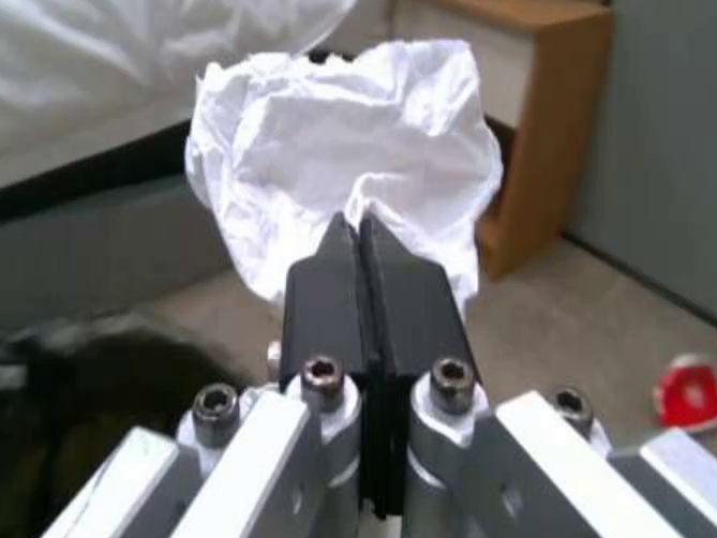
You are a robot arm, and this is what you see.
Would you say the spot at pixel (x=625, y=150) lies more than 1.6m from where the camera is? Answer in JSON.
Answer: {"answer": false}
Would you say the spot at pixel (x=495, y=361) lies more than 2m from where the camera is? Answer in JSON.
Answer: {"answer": false}
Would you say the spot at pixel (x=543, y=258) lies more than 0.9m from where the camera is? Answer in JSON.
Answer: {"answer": true}
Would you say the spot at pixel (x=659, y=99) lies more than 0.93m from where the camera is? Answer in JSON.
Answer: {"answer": true}
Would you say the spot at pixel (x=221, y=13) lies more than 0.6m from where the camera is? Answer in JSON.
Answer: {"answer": true}
